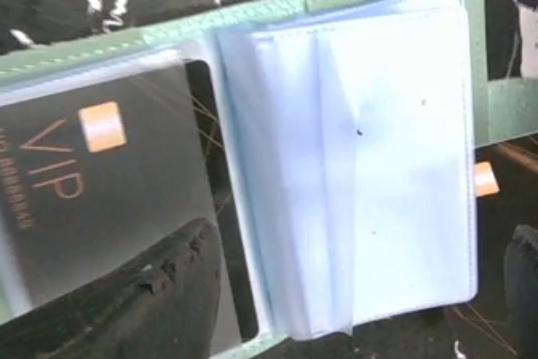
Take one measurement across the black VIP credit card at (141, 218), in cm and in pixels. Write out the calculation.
True size ≈ 5.4 cm
Endpoints: (10, 247), (233, 199)
Size in the image = √((233 - 10)² + (247 - 199)²) = 228 px
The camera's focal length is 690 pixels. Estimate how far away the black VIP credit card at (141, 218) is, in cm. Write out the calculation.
Distance = focal length · true size / size in the image = 690 · 5.4 / 228 = 16.3 cm
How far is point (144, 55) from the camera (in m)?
0.161
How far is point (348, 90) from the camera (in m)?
0.183
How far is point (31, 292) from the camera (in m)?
0.165
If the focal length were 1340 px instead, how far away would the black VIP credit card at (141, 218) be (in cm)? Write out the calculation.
Distance = focal length · true size / size in the image = 1340 · 5.4 / 228 = 31.7 cm
